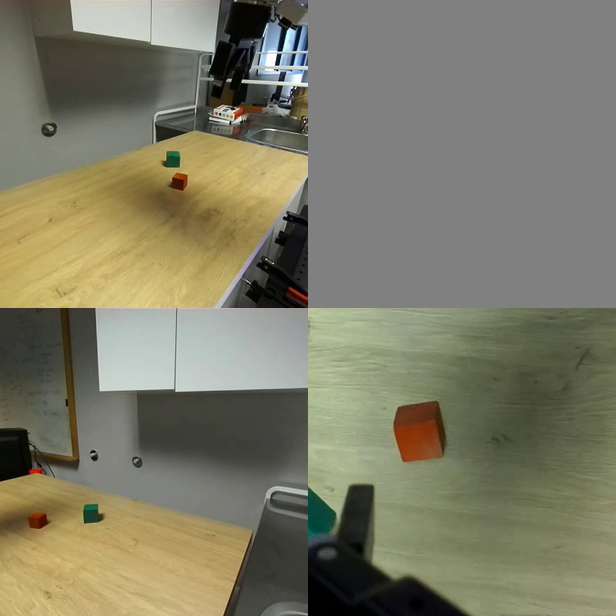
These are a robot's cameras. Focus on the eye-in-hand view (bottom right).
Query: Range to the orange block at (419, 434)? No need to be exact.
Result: The camera is 19 inches from the orange block at (419, 434).
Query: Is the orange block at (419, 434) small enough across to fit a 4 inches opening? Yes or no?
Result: Yes
